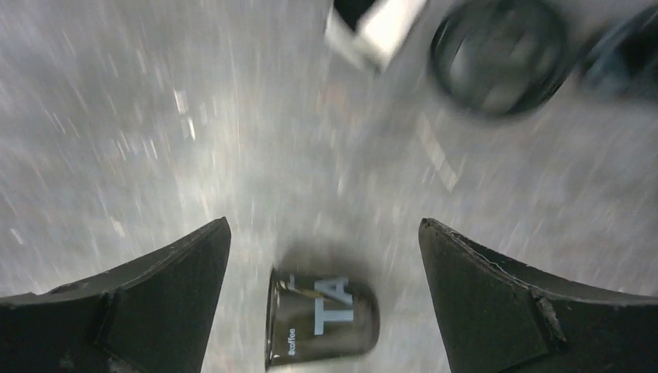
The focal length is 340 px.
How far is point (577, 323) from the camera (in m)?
0.06
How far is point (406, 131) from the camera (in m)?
0.29
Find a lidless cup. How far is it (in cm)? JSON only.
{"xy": [323, 311], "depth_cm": 27.7}
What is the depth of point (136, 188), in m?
0.32
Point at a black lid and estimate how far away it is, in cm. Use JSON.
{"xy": [499, 52], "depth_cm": 25.2}
